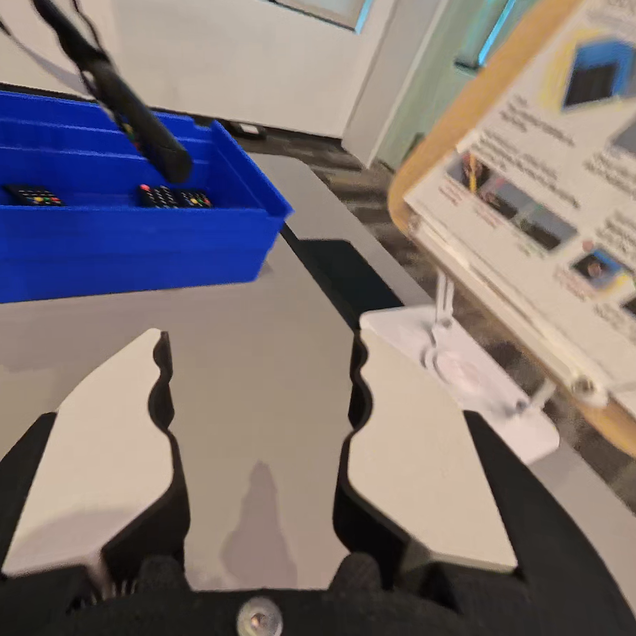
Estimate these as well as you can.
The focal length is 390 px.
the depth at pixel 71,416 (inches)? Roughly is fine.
About 3 inches
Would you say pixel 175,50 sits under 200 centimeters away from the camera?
No
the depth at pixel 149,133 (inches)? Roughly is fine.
About 10 inches
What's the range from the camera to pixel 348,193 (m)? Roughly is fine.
About 2.85 meters
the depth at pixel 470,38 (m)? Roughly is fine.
About 3.71 meters
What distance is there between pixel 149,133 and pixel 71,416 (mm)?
About 238 millimeters
